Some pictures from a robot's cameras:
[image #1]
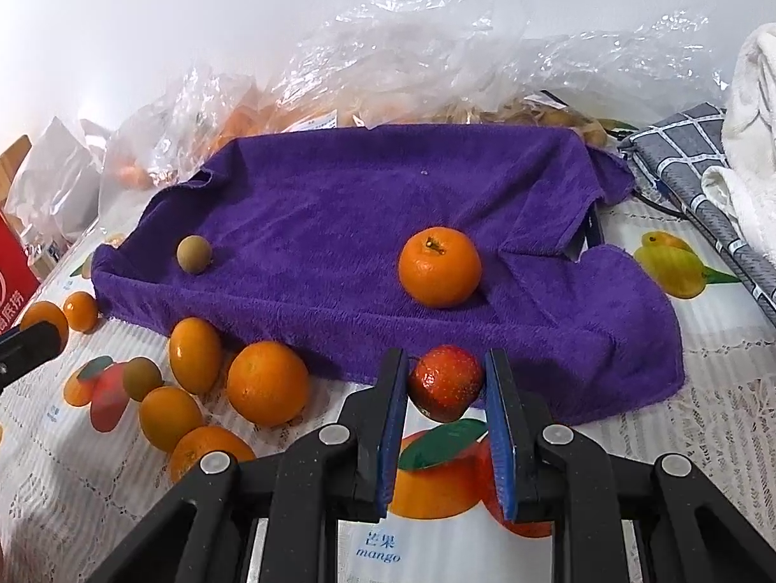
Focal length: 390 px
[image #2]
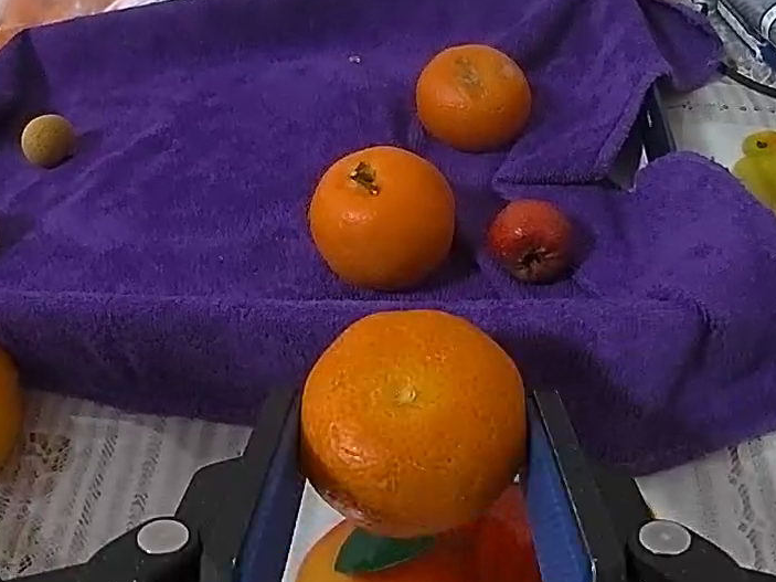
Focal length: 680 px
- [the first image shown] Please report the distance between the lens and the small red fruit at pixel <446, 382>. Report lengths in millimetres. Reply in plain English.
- Roughly 104 mm.
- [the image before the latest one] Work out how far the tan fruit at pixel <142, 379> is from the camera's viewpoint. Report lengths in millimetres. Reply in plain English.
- Depth: 162 mm.
